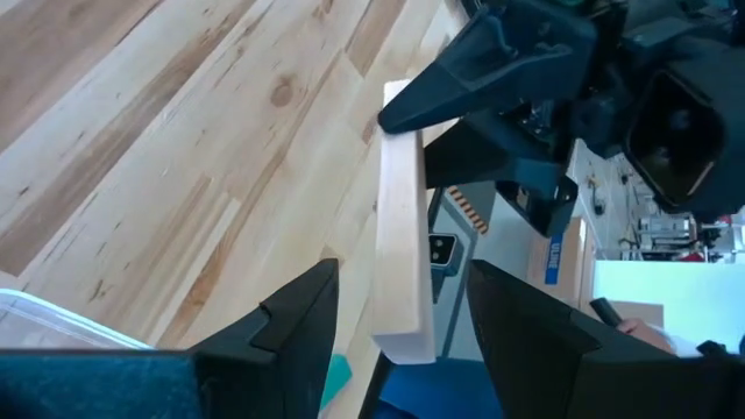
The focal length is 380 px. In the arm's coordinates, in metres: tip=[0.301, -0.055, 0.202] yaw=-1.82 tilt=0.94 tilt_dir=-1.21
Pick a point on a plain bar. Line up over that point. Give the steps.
Plain bar: pixel (397, 238)
Spot straight below the gripper: (399, 278)
Error right in the picture ≈ 0.008 m
Error up in the picture ≈ 0.013 m
Picture right, in the arm's axes = (cos(yaw), sin(yaw)) = (cos(-1.82), sin(-1.82)) = (-0.247, -0.969)
Picture up, in the arm's axes = (-sin(yaw), cos(yaw)) = (0.969, -0.247)
Move = error right · picture right + error up · picture up = 0.008 · (-0.247, -0.969) + 0.013 · (0.969, -0.247) = (0.011, -0.011) m
New position = tip + move = (0.301, -0.055) + (0.011, -0.011) = (0.312, -0.066) m
Length of the move = √(0.011² + (-0.011)²) = 0.016 m
Lined up to begin with (within 0.02 m)? 0.016 < 0.02, so yes
